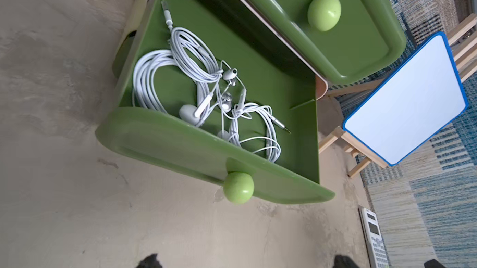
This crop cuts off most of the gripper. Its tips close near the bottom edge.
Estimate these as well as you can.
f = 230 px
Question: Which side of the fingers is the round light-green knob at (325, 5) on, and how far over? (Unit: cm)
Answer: My estimate is 5.3 cm right.

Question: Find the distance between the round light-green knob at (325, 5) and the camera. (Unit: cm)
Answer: 15.9 cm from the camera.

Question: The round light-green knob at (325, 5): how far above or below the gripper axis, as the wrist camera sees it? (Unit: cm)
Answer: It's 9.3 cm up.

